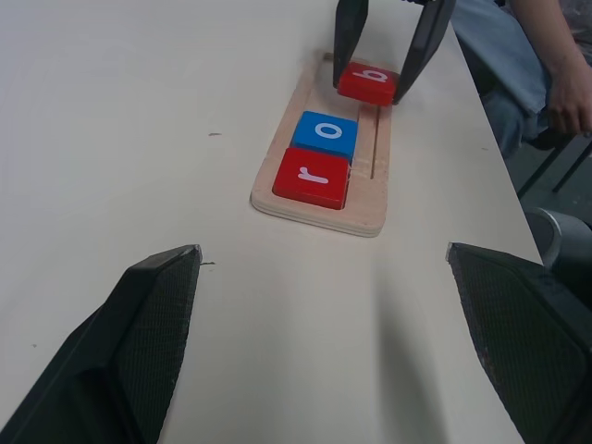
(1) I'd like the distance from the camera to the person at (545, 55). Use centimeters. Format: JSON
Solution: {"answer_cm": 74.6}
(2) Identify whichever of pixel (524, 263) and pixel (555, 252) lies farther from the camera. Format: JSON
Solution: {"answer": "pixel (555, 252)"}
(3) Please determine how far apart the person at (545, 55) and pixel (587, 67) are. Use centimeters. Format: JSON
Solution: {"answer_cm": 8.1}
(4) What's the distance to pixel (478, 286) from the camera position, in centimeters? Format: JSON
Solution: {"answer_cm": 8.9}
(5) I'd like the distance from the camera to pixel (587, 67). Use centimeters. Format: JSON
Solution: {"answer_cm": 72.6}
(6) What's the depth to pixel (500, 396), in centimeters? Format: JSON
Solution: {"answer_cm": 8.0}
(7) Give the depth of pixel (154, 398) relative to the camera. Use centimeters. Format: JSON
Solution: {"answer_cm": 7.0}
